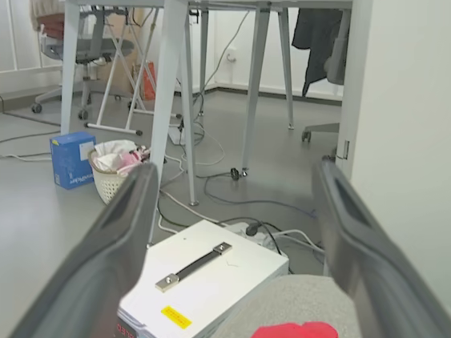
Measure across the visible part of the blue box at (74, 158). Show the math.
Physical span ≈ 21.1 cm
Opposite edges: (71, 133), (78, 185)
Span in the image = sqrt((78 - 71)^2 + (185 - 133)^2) = 52 px
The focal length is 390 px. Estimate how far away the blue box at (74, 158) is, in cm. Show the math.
Depth = focal length * physical span / span in the image = 390 * 21.1 / 52 = 158.2 cm
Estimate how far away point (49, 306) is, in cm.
6.5
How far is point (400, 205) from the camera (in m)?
0.642
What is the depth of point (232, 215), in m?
1.359
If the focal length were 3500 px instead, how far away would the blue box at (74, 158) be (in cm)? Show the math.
Depth = focal length * physical span / span in the image = 3500 * 21.1 / 52 = 1420.2 cm
